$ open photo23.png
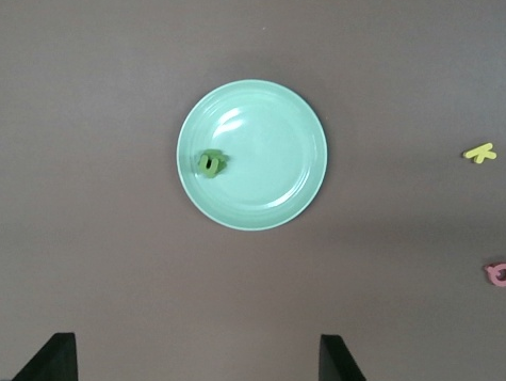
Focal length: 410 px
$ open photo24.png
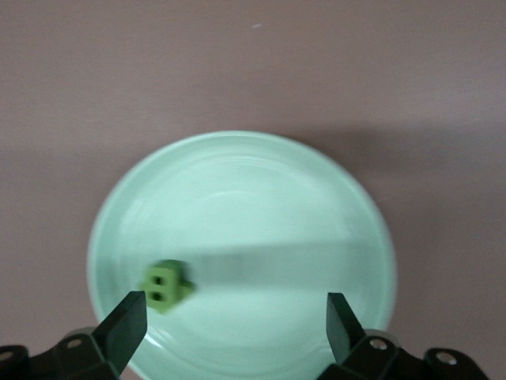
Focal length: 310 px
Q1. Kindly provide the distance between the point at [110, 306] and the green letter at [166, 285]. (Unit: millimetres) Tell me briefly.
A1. Estimated: 44 mm.

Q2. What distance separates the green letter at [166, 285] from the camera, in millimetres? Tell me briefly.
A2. 211 mm or so.

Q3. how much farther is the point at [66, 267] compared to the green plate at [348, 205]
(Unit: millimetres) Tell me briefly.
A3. The point at [66, 267] sits 37 mm further back.

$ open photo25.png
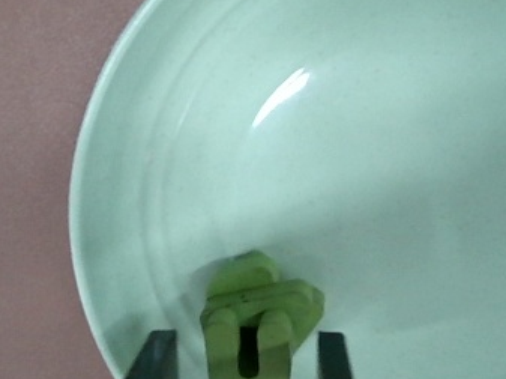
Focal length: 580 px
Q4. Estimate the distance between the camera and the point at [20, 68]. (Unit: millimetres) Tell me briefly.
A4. The depth is 183 mm.

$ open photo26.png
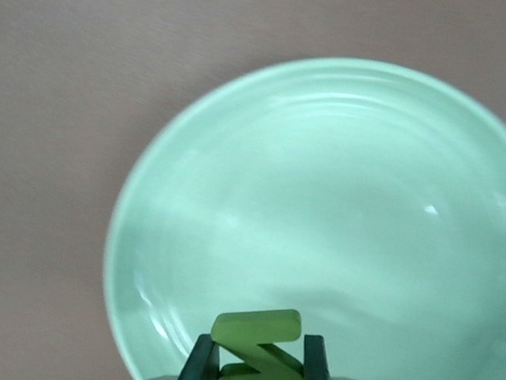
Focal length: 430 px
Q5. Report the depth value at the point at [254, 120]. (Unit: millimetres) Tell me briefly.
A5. 190 mm.

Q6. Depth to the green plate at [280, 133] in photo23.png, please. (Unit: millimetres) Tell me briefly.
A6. Its depth is about 564 mm.

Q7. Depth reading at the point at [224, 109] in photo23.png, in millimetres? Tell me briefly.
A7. 562 mm, roughly.

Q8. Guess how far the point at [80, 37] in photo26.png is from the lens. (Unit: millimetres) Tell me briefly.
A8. I'd estimate 202 mm.

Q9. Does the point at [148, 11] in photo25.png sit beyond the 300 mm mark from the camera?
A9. Nope.

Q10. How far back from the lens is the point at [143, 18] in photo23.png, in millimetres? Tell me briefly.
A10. Looks like 554 mm.

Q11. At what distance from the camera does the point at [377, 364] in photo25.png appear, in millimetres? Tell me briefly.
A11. I'd estimate 192 mm.

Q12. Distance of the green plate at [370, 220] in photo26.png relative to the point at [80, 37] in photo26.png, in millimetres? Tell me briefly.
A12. Looks like 158 mm.

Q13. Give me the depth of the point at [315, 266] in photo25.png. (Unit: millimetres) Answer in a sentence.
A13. The camera is 185 mm from the point at [315, 266] in photo25.png.

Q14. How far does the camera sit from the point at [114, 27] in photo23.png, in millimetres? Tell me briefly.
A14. Approximately 558 mm.

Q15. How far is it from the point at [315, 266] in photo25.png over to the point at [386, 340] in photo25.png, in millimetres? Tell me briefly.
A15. Best guess: 34 mm.

